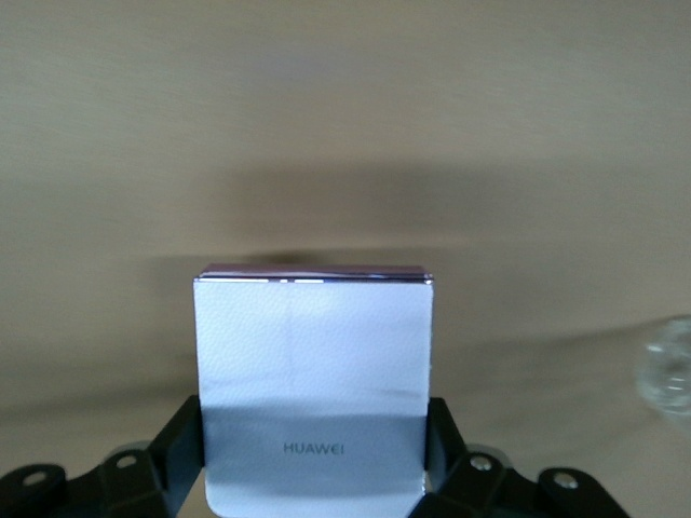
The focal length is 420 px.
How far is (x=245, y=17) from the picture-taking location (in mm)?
161

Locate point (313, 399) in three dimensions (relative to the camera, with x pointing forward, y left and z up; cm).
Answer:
(13.5, 1.1, -4.5)

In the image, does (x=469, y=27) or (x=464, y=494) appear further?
(x=469, y=27)

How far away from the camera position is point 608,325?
22.5cm

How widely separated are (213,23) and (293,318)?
0.12 metres

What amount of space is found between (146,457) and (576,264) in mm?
204

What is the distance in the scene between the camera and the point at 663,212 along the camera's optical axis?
0.21 m

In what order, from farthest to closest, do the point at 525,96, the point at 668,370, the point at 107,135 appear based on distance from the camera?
the point at 668,370 > the point at 525,96 > the point at 107,135

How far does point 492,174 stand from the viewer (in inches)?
7.58

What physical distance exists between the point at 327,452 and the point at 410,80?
0.15 metres

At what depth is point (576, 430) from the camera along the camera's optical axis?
0.24 metres

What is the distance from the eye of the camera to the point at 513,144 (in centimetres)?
19.1

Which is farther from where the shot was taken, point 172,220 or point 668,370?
point 668,370

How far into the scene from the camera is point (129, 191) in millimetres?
169

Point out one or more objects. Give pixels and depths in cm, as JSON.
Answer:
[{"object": "phone", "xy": [313, 368], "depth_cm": 13.4}]

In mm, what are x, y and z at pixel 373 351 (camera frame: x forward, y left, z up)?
(132, -8, -29)

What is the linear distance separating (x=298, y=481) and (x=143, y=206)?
0.12 meters

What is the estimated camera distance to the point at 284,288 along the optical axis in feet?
0.42
